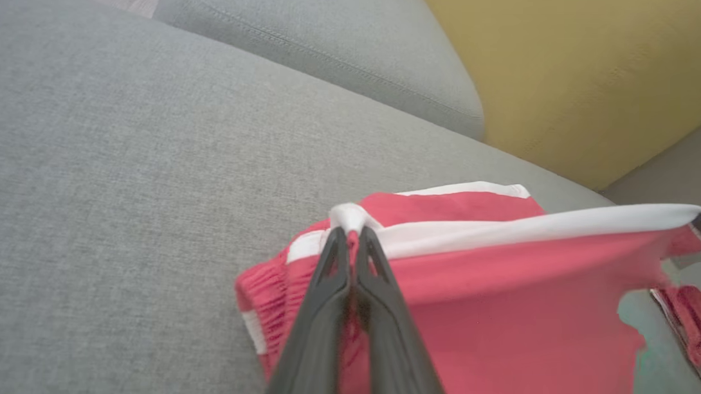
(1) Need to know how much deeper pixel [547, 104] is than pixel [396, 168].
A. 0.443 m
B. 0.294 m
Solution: B. 0.294 m
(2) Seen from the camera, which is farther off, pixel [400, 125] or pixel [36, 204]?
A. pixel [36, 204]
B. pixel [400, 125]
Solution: B. pixel [400, 125]
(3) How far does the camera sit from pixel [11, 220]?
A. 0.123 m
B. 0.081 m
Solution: A. 0.123 m
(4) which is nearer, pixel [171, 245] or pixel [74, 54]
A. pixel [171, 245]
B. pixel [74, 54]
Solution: A. pixel [171, 245]
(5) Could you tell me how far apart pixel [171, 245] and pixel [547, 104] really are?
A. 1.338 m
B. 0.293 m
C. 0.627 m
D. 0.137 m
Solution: C. 0.627 m
